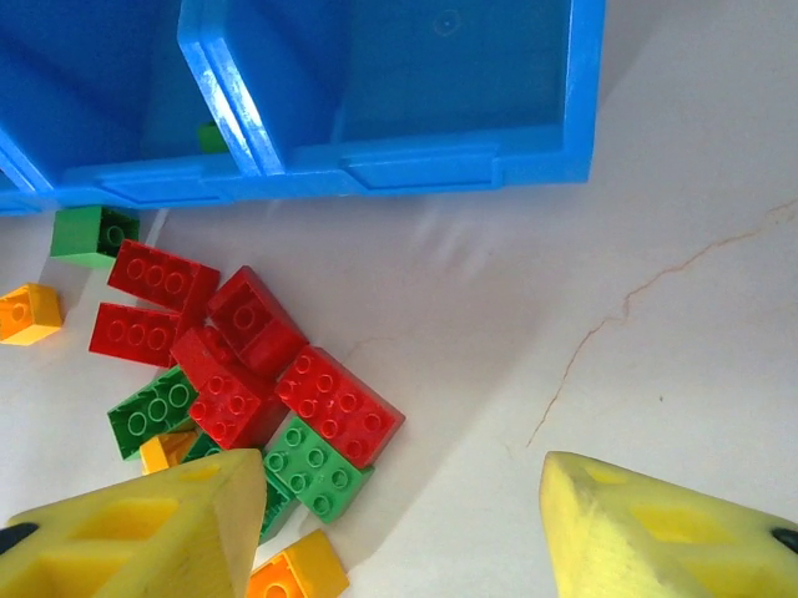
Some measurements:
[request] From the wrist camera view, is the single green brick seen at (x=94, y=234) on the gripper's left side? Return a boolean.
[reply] true
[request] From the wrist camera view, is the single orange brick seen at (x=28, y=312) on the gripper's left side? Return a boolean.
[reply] true
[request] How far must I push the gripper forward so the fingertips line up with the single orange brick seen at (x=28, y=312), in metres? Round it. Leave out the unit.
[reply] 0.21
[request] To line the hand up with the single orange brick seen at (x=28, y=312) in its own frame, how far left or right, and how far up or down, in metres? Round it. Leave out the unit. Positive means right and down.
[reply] (-0.25, 0.08)
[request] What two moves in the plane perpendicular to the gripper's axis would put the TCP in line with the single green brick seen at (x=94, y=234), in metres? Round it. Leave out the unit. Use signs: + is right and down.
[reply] (-0.19, 0.03)
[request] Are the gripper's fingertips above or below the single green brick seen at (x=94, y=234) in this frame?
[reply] below
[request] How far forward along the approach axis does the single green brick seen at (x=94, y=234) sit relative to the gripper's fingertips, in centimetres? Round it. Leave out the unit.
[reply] 22
